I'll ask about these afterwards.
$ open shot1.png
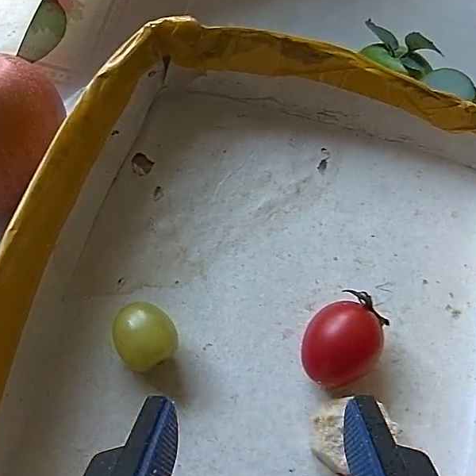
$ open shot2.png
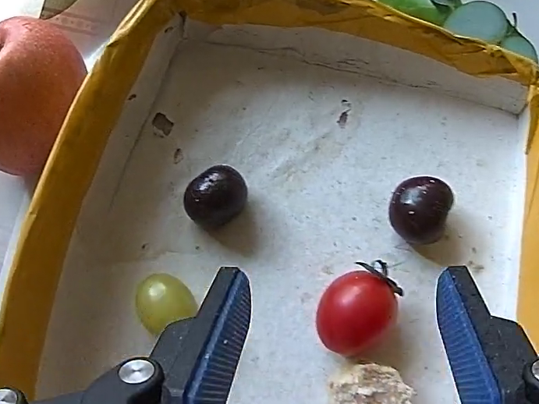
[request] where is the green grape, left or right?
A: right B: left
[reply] B
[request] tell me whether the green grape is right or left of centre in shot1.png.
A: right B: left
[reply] B
